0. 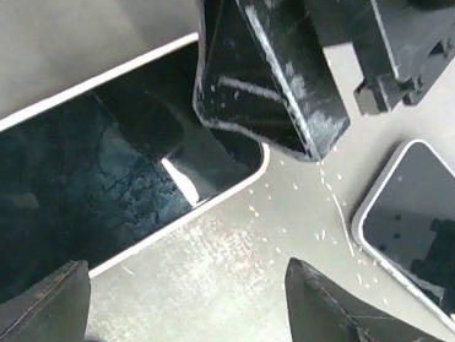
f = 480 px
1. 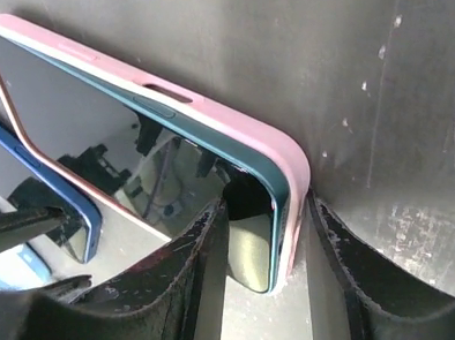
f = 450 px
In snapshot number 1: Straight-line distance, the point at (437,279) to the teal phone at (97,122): 13.3 cm.
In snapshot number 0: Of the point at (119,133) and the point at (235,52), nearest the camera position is the point at (235,52).
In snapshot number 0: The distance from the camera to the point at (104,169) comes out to 20.6 cm.
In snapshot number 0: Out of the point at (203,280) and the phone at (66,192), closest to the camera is the phone at (66,192).
